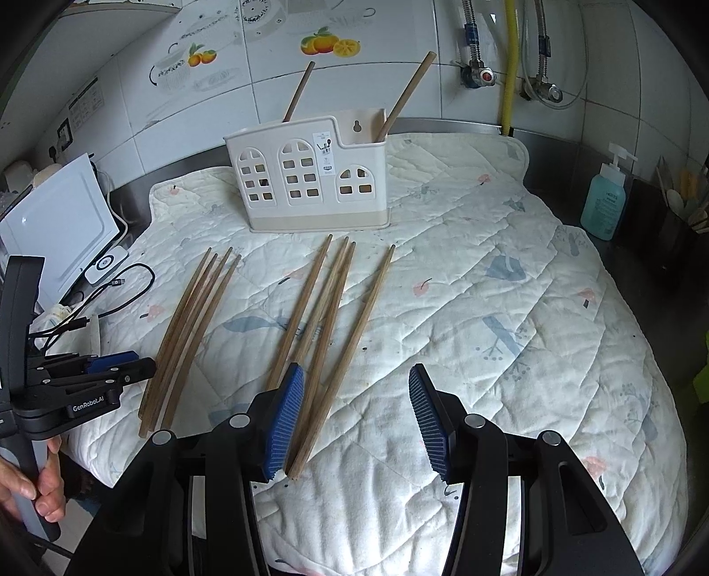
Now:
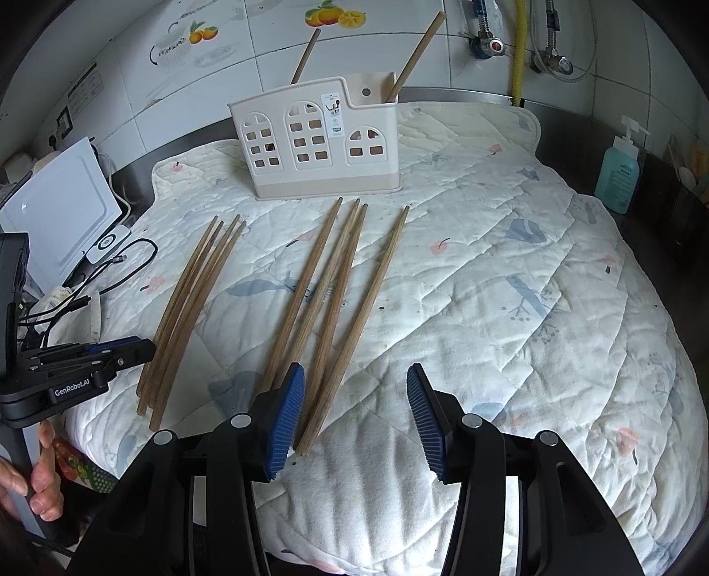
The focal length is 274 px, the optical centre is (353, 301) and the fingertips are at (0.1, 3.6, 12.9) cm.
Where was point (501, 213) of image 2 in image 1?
[484, 250]
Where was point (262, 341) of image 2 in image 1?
[257, 376]
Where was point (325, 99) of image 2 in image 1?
[317, 137]
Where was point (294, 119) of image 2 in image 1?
[286, 156]
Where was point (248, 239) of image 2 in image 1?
[244, 273]
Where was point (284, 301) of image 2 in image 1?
[277, 339]
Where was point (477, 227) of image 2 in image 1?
[459, 266]
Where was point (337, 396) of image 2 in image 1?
[324, 428]
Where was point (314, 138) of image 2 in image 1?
[306, 176]
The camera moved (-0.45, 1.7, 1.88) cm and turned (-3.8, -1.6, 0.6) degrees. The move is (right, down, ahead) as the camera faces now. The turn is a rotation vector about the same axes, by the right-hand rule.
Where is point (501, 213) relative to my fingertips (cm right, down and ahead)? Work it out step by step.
Same point in image 1: (484, 250)
Lens distortion: too large to triangulate
Depth by eye ≈ 24.5 cm
Right of the camera ≈ 15.4 cm
Down from the camera ≈ -9.1 cm
Offset = (right, down, depth) − fingertips = (15.4, -9.1, 24.5) − (0.1, 3.6, 12.9) = (15.3, -12.7, 11.6) cm
Is that point where the fingertips would close? no
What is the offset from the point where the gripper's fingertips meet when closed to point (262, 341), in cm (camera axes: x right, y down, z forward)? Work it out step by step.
Same point in image 1: (257, 376)
Lens distortion: too large to triangulate
Depth by eye ≈ 17.8 cm
Right of the camera ≈ -6.2 cm
Down from the camera ≈ 2.8 cm
Offset = (right, down, depth) − fingertips = (-6.2, 2.8, 17.8) − (0.1, 3.6, 12.9) = (-6.3, -0.8, 4.9) cm
Is that point where the fingertips would close? no
